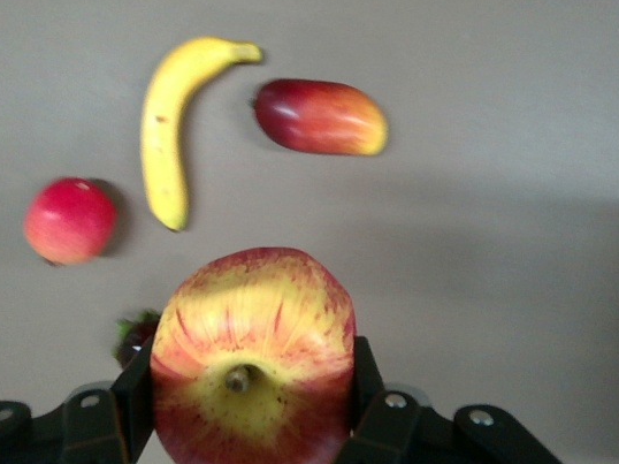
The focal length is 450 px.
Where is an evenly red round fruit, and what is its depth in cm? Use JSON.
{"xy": [71, 214], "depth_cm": 39.2}
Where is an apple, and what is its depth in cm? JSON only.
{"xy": [251, 357], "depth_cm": 12.5}
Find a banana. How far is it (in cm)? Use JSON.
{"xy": [192, 63], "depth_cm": 40.3}
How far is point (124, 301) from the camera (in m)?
0.465
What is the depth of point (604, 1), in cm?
41.5
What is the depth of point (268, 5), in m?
0.425
